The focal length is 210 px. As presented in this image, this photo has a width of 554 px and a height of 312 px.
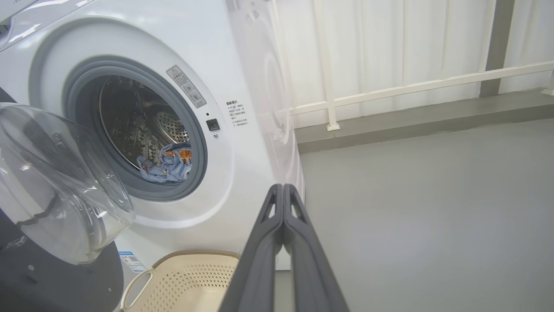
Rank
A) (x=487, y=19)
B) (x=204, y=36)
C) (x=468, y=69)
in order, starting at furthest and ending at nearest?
(x=468, y=69) → (x=487, y=19) → (x=204, y=36)

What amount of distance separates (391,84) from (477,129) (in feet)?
1.65

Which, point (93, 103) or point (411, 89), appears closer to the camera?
point (93, 103)

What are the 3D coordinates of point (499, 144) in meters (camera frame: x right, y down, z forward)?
(1.028, -0.131, 0.916)

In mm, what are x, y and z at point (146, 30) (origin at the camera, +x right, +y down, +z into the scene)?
(-206, -232, 335)

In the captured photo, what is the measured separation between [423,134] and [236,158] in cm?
115.4

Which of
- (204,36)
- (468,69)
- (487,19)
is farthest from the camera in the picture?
(468,69)

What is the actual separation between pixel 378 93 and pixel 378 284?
104.5 cm

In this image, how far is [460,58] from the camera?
1.07 metres

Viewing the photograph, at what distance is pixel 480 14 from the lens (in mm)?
957

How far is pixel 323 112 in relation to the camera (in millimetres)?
1362

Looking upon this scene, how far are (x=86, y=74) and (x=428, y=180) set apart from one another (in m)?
1.10

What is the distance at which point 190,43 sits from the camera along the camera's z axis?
339mm

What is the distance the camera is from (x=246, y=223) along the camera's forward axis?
0.53m

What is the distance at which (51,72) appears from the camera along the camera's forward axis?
421mm

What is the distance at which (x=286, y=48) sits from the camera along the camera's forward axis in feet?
3.90

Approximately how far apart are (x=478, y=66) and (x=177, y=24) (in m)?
1.49

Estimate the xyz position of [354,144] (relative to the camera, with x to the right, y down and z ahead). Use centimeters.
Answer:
(46.5, -16.7, 123.0)

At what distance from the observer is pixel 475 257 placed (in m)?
0.54

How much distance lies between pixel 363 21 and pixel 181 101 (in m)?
1.12

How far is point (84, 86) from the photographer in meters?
0.43

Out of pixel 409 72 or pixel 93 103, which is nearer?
pixel 93 103

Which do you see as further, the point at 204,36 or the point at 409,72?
the point at 409,72
